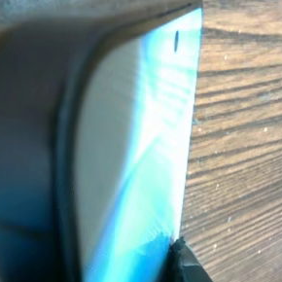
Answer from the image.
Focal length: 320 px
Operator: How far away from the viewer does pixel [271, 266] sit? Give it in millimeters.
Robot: 187 millimeters
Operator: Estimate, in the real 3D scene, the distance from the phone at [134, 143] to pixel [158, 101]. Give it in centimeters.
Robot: 1.3 centimeters
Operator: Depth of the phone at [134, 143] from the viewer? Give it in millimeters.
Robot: 75 millimeters
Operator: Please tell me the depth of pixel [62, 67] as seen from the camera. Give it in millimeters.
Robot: 64 millimeters
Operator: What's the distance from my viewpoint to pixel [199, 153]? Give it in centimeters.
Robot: 11.1 centimeters
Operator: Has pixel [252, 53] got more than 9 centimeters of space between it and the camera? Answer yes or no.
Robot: Yes
